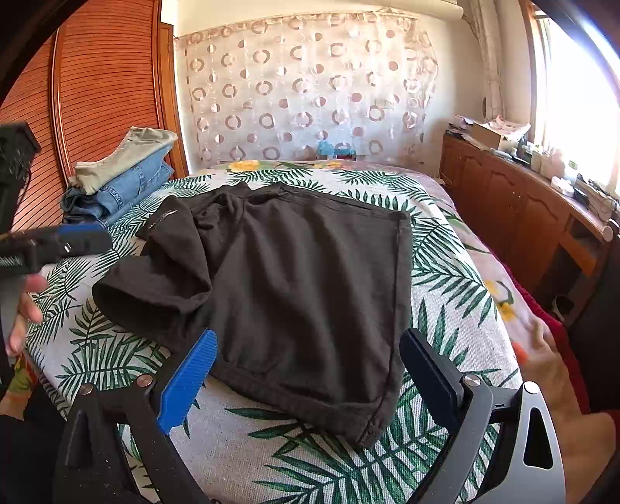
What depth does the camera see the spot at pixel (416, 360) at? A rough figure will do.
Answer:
9 centimeters
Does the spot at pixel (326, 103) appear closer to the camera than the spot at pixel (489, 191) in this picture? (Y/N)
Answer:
N
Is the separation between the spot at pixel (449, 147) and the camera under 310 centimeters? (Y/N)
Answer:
Y
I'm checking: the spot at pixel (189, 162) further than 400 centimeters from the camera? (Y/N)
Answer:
N
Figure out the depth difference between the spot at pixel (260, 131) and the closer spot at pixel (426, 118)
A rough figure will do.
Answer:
27 centimeters
